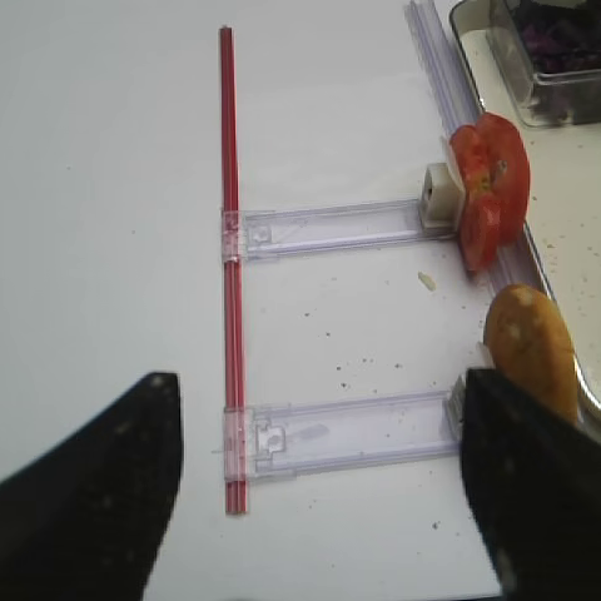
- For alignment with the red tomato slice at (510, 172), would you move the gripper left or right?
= right
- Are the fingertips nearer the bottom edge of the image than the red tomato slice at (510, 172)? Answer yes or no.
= yes
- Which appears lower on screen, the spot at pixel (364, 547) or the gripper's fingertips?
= the spot at pixel (364, 547)
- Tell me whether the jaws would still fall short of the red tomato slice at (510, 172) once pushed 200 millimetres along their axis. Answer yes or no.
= yes
